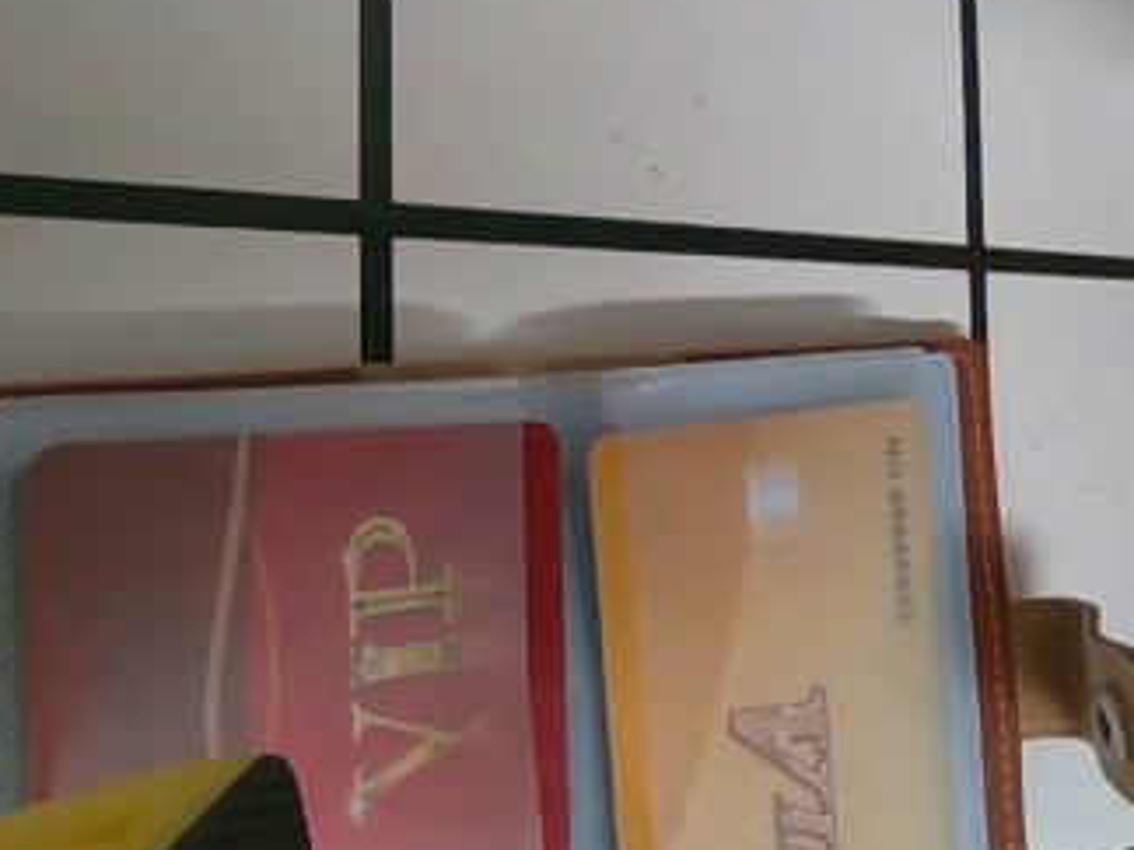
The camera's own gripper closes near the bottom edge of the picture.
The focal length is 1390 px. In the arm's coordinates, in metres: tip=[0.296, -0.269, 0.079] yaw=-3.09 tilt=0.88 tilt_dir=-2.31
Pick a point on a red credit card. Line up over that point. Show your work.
Red credit card: at (327, 599)
Going straight down, the gripper lands at: (376, 710)
Offset right in the picture ≈ -0.005 m
Offset up in the picture ≈ 0.011 m
Picture right, in the arm's axes = (cos(yaw), sin(yaw)) = (cos(-3.09), sin(-3.09)) = (-0.999, -0.052)
Picture up, in the arm's axes = (-sin(yaw), cos(yaw)) = (0.052, -0.999)
Move = offset right × picture right + offset up × picture up = -0.005 × (-0.999, -0.052) + 0.011 × (0.052, -0.999) = (0.006, -0.011) m
New position = tip + move = (0.296, -0.269) + (0.006, -0.011) = (0.302, -0.280) m
Distance to move = √(0.006² + (-0.011)²) = 0.013 m
Lined up to begin with (within 0.02 m)? 0.013 < 0.02, so yes
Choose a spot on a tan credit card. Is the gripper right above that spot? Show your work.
Tan credit card: at (778, 641)
Going straight down, the gripper lands at: (376, 710)
Offset right in the picture ≈ 0.052 m
Offset up in the picture ≈ 0.003 m
Picture right, in the arm's axes = (cos(yaw), sin(yaw)) = (cos(-3.09), sin(-3.09)) = (-0.999, -0.052)
Picture up, in the arm's axes = (-sin(yaw), cos(yaw)) = (0.052, -0.999)
Move = offset right × picture right + offset up × picture up = 0.052 × (-0.999, -0.052) + 0.003 × (0.052, -0.999) = (-0.052, -0.006) m
New position = tip + move = (0.296, -0.269) + (-0.052, -0.006) = (0.244, -0.275) m
Distance to move = √((-0.052)² + (-0.006)²) = 0.052 m
Lined up (within 0.02 m)? 0.052 ≥ 0.02, so no
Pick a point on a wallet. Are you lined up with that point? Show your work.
Wallet: at (1041, 662)
Going straight down, the gripper lands at: (376, 710)
Offset right in the picture ≈ 0.112 m
Offset up in the picture ≈ -0.006 m, after correcting for the viewing angle (in raw pixels, the point is above the landing spot)
Picture right, in the arm's axes = (cos(yaw), sin(yaw)) = (cos(-3.09), sin(-3.09)) = (-0.999, -0.052)
Picture up, in the arm's axes = (-sin(yaw), cos(yaw)) = (0.052, -0.999)
Move = offset right × picture right + offset up × picture up = 0.112 × (-0.999, -0.052) + (-0.006) × (0.052, -0.999) = (-0.112, 0.000) m
New position = tip + move = (0.296, -0.269) + (-0.112, 0.000) = (0.184, -0.269) m
Distance to move = √((-0.112)² + 0.000²) = 0.112 m
Lined up (within 0.02 m)? 0.112 ≥ 0.02, so no
